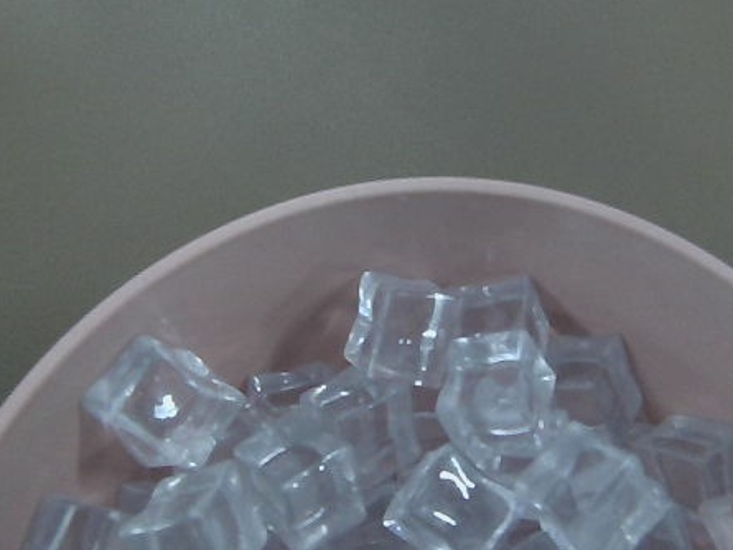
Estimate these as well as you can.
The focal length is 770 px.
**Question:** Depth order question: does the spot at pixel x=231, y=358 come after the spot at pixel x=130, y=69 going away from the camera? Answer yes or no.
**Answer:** no

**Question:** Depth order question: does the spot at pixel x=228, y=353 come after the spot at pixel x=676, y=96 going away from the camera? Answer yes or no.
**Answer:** no

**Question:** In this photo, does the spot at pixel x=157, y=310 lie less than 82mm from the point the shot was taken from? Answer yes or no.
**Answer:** no

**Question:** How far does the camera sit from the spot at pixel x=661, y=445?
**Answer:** Close to 188mm.

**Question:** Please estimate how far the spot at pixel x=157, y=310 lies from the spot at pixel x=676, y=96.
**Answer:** approx 231mm

